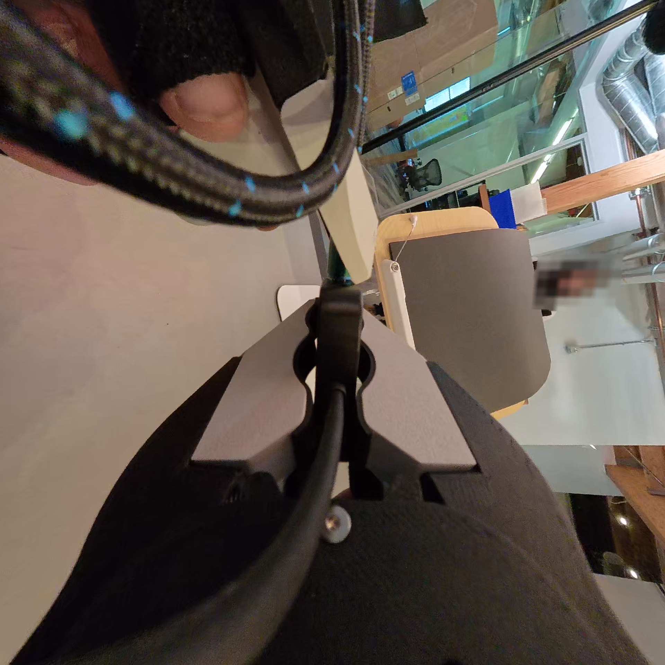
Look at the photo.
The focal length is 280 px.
the black plug at (338, 334) range from camera (cm) ... 8.5
nearer the camera, the spot at pixel (122, 312) or the spot at pixel (285, 551) ... spot at pixel (285, 551)
the spot at pixel (159, 60) distance to camera (cm) ... 6.3
the spot at pixel (568, 423) range from camera (cm) ... 392.6
camera depth of the spot at pixel (102, 483) (cm) ... 20.1
the spot at pixel (116, 271) camera range (cm) ... 23.6
distance from camera to the spot at pixel (626, 606) (cm) ... 461.3
Euclidean distance the black plug at (338, 334) to the spot at pixel (159, 60) (cm) ... 7.8
